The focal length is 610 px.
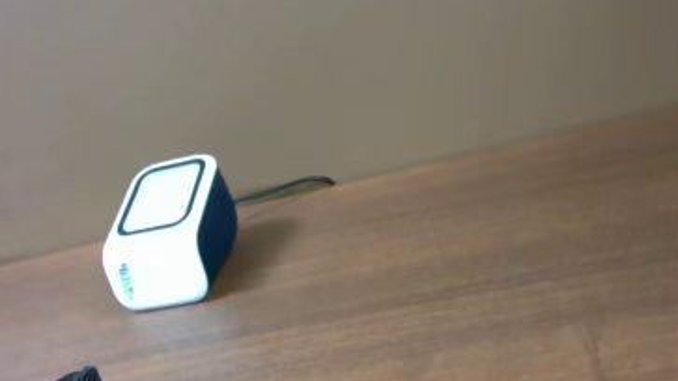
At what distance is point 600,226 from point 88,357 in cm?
40.9

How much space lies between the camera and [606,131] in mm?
565

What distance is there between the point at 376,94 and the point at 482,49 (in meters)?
0.11

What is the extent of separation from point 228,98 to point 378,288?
0.27 meters

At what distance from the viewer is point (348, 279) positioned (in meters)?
0.48

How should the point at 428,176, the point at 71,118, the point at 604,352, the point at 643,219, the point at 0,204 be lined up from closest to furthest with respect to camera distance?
1. the point at 604,352
2. the point at 643,219
3. the point at 428,176
4. the point at 71,118
5. the point at 0,204

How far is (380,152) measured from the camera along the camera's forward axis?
0.63 metres

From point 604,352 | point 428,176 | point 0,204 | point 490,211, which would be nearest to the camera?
point 604,352

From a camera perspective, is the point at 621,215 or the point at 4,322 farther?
the point at 4,322

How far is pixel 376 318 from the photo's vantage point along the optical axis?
42.4 cm

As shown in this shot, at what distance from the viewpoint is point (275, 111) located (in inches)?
24.55

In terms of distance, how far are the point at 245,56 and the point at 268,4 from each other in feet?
0.19

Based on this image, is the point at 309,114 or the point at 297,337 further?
the point at 309,114

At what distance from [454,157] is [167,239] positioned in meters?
0.29

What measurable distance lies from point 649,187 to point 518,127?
169 mm

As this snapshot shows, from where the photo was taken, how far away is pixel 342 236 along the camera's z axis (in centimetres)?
54.6

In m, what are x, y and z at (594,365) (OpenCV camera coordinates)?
(0.141, 0.096, 0.323)

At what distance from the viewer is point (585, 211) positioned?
1.499 ft

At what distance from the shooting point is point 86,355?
504mm

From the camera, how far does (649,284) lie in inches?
14.28

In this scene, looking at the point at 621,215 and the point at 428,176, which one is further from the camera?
the point at 428,176

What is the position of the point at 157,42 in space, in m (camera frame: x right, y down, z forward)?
(-0.173, -0.144, 0.604)

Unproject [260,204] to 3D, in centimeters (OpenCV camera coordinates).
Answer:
(-8.2, 1.5, 66.8)
